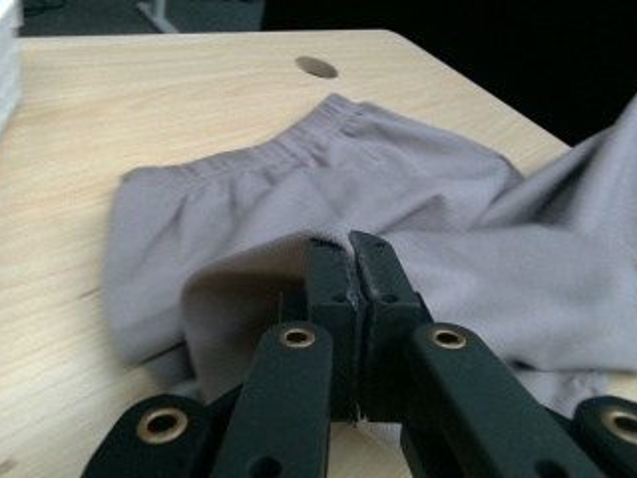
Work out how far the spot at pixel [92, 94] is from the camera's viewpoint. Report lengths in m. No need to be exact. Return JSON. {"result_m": 0.32}
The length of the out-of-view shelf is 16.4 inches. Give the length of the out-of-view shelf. The out-of-view shelf is 16.4 inches long.
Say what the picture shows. The picture shows a robotic gripper pinching a grey garment spread on a light wooden table.
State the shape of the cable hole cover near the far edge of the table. It is round, appearing as an oval from this angle.
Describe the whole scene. A dark gripper with brass-colored rings at its joints is closed on a piece of grey fabric. The garment has a gathered waistband and lies on a light wood-grain tabletop. Part of a white object shows at the left edge, and the area beyond the table at the upper right is black.
